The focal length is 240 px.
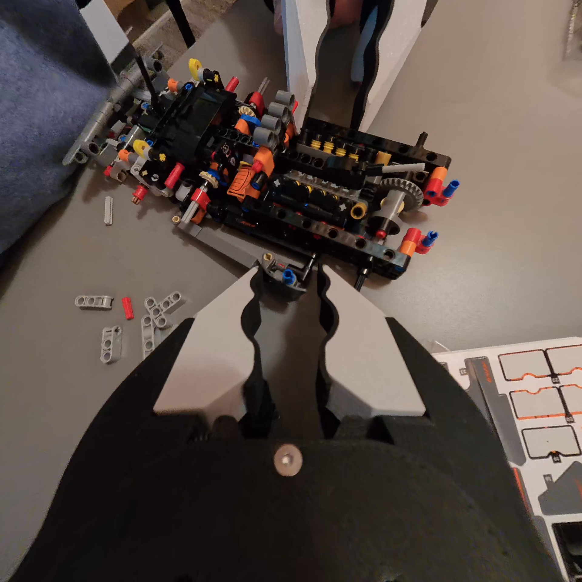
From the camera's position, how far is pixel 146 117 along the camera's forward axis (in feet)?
0.543

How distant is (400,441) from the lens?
0.056m

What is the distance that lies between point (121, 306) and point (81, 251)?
5.8cm

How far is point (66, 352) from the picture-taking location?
0.551ft

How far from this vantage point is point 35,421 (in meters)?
0.159

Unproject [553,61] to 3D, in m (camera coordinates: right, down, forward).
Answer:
(0.185, -0.162, 0.172)

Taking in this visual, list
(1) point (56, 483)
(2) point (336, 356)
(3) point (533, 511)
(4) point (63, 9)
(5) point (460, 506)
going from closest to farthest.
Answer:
(5) point (460, 506) < (2) point (336, 356) < (3) point (533, 511) < (1) point (56, 483) < (4) point (63, 9)

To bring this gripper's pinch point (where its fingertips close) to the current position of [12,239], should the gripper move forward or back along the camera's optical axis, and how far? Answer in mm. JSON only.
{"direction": "forward", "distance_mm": 26}

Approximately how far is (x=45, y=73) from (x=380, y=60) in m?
0.223

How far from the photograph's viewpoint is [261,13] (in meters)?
0.219

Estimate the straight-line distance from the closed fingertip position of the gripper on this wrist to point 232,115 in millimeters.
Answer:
107

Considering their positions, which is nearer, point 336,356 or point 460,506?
point 460,506

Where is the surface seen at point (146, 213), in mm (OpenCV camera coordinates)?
(-110, -59, 186)

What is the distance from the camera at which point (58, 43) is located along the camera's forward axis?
176mm

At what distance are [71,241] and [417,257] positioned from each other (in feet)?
0.827

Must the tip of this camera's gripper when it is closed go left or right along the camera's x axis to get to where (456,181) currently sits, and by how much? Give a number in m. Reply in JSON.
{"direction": "right", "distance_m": 0.090}

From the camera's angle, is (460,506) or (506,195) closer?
(460,506)

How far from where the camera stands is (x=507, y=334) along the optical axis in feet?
0.450

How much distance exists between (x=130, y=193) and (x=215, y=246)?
9.6 centimetres

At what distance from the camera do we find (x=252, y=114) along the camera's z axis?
6.33 inches

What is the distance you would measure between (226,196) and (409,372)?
0.147 m

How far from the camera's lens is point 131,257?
0.587 ft

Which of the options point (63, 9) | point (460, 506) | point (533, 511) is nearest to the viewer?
point (460, 506)

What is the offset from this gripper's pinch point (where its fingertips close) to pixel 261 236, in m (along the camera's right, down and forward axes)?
(-0.020, -0.021, 0.007)

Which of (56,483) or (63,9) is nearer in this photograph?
(56,483)

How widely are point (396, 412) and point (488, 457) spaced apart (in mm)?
19

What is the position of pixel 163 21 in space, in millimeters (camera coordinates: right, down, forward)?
(-727, -1533, 1390)
